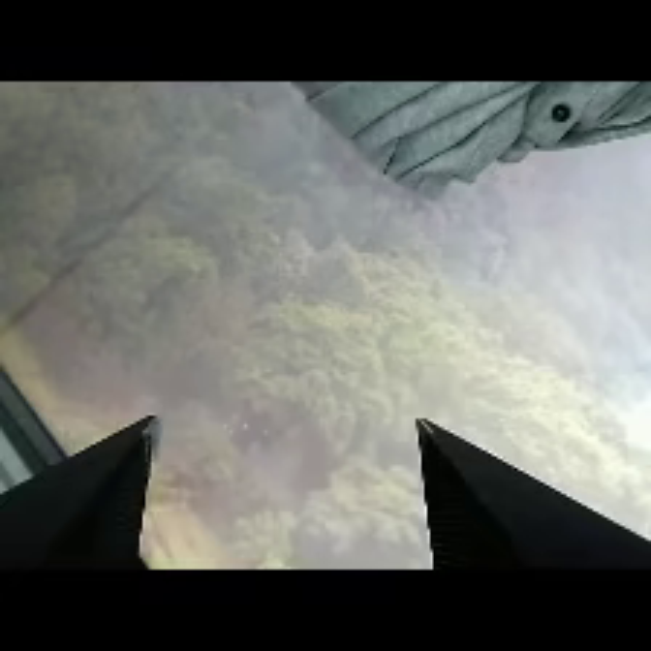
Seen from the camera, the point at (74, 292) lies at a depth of 23.9 inches.
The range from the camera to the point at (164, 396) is 21.1 inches.
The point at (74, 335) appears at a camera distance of 23.2 inches.
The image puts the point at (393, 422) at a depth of 18.7 inches.
